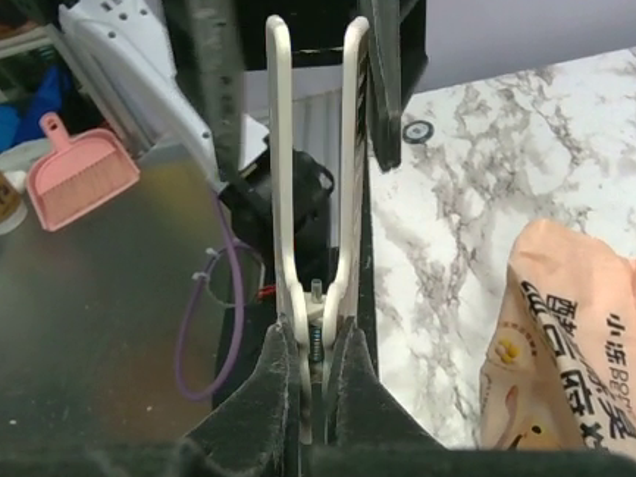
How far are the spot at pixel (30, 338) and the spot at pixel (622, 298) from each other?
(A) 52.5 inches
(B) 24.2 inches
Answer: (B) 24.2 inches
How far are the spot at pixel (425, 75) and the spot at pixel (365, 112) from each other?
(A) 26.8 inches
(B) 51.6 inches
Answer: (A) 26.8 inches
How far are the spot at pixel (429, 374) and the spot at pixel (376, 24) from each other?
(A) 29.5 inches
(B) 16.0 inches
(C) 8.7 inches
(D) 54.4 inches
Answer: (B) 16.0 inches
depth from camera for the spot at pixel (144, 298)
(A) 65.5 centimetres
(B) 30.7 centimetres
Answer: (A) 65.5 centimetres
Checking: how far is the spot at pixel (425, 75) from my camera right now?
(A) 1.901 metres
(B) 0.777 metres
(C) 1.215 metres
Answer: (B) 0.777 metres
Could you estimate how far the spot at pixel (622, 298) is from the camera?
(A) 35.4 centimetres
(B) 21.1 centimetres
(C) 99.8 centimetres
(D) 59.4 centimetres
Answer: (A) 35.4 centimetres
